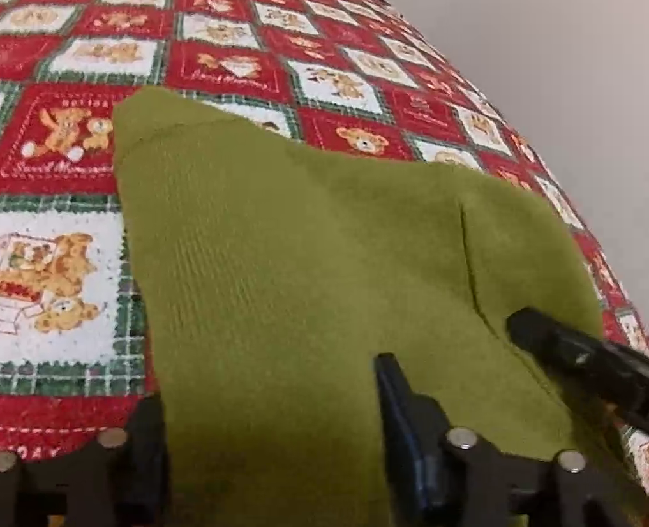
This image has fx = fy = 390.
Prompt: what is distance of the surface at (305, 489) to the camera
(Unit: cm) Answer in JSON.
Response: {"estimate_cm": 8.1}

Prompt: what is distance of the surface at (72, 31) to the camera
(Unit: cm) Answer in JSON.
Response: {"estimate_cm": 23.5}

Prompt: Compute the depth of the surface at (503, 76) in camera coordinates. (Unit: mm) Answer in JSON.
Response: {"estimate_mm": 1385}

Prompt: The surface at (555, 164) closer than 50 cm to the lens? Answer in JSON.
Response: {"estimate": false}

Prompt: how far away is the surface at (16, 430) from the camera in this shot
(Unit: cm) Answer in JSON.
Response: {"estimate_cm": 8.6}

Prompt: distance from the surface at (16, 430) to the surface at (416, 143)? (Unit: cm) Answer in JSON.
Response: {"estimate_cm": 32.1}

